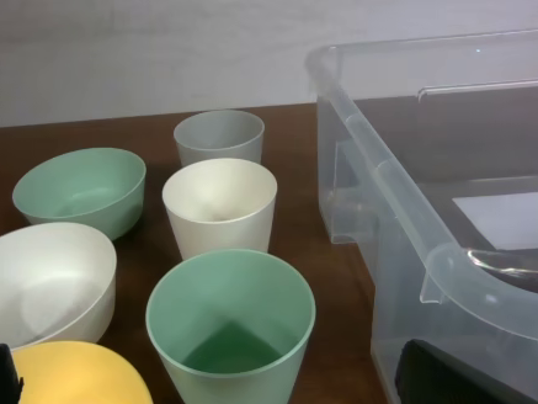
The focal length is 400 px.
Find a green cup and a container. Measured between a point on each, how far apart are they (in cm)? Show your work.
Green cup: pixel (230, 303), depth: about 23.2 cm
Container: pixel (461, 152), depth: about 35.9 cm
Offset in the image plane: about 24.1 cm
Depth offset = 35.9 - 23.2 = 12.7 cm
Straight-line distance = sqrt(offset in the image plane^2 + depth offset^2) = sqrt(24.1^2 + 12.7^2) = 27.2 cm
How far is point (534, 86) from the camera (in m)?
0.32
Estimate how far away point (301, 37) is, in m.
0.53
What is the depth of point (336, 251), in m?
0.33
